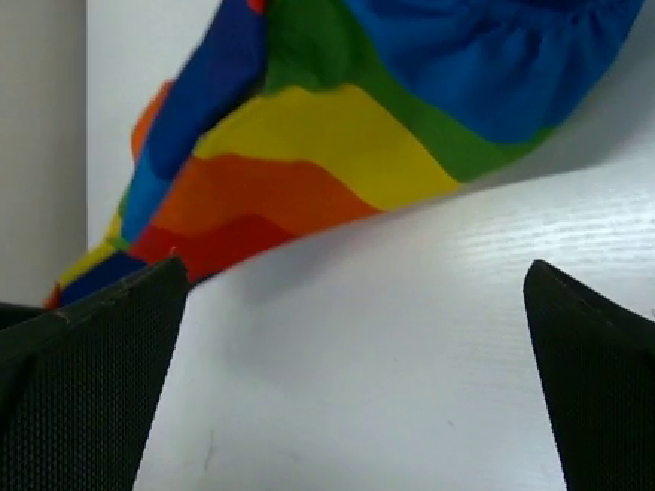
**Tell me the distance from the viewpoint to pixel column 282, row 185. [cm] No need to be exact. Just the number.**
36

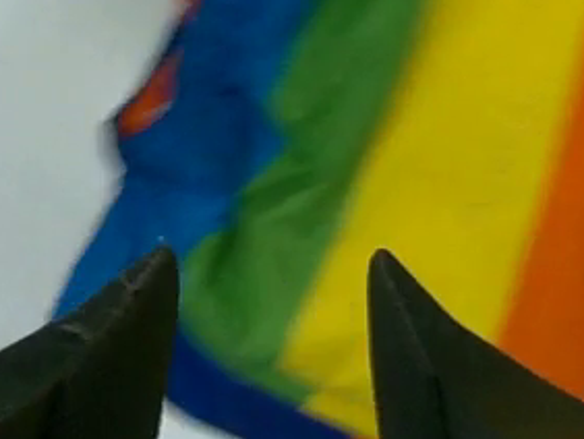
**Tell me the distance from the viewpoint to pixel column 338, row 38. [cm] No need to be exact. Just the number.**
32

